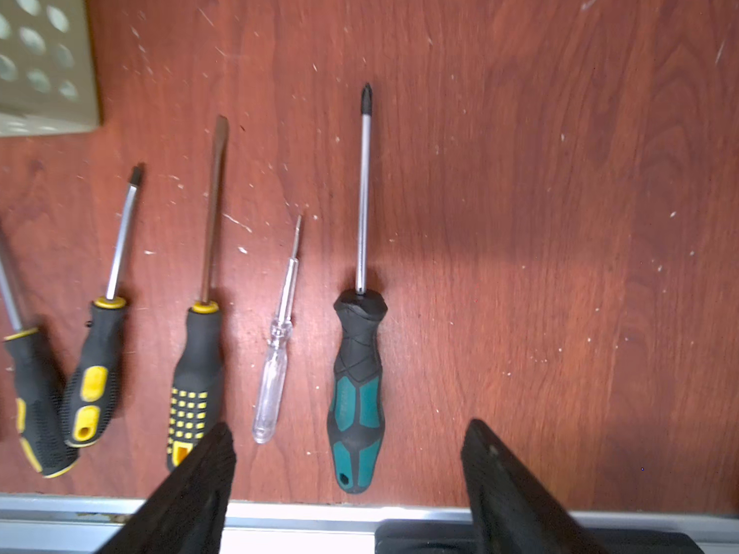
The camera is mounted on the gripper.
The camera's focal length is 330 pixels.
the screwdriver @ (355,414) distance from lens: 17.3 cm.
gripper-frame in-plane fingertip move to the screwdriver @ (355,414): 0.1 cm to the left, 5.9 cm down.
